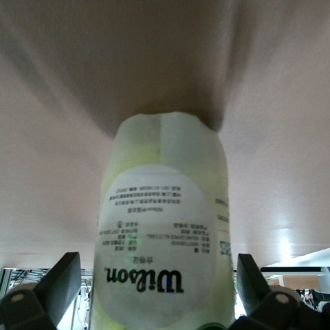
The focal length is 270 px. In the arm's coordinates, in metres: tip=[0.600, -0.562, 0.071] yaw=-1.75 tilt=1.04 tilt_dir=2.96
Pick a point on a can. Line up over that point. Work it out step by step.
Can: at (163, 234)
Going straight down, the gripper lands at: (159, 152)
Gap right in the picture ≈ 0.006 m
Gap up in the picture ≈ 0.059 m (measured in the arm's xy plane; from this camera angle, the point appears below the landing spot)
Picture right, in the arm's axes = (cos(yaw), sin(yaw)) = (cos(-1.75), sin(-1.75)) = (-0.178, -0.984)
Picture up, in the arm's axes = (-sin(yaw), cos(yaw)) = (0.984, -0.178)
Move = gap right · picture right + gap up · picture up = 0.006 · (-0.178, -0.984) + 0.059 · (0.984, -0.178) = (0.057, -0.016) m
Goal = tip + move = (0.600, -0.562) + (0.057, -0.016) = (0.657, -0.578) m
Distance to move = √(0.057² + (-0.016)²) = 0.059 m
Lined up before the move (within 0.02 m)? 0.059 ≥ 0.02, so no
